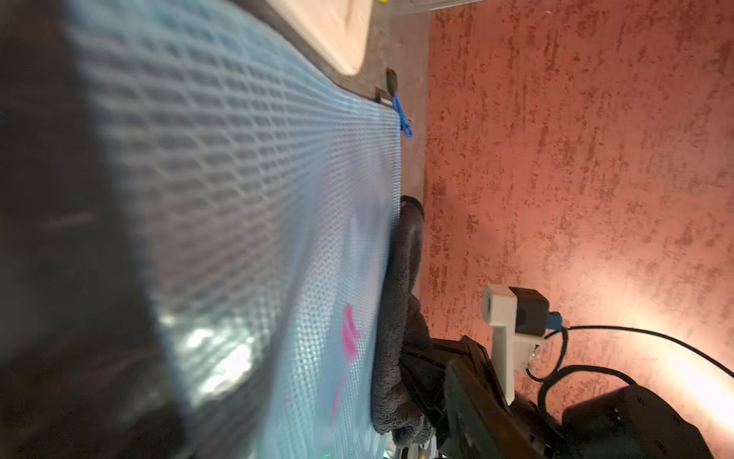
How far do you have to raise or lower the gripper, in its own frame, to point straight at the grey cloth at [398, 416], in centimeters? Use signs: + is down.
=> 15.9
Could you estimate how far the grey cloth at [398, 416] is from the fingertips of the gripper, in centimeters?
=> 17.7
